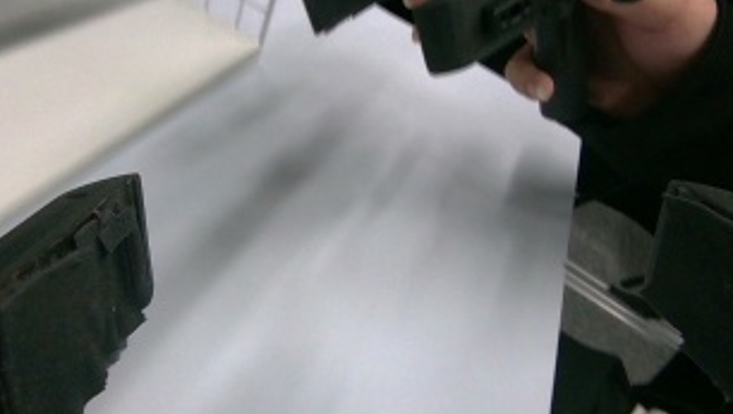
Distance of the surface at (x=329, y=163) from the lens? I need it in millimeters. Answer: approximately 317 mm
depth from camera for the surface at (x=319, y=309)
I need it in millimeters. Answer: approximately 247 mm
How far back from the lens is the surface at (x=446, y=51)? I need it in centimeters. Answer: approximately 15.8 cm
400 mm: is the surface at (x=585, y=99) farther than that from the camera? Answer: no
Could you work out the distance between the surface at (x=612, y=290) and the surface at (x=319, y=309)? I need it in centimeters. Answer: approximately 123.7 cm
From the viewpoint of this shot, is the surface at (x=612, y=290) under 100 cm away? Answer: no
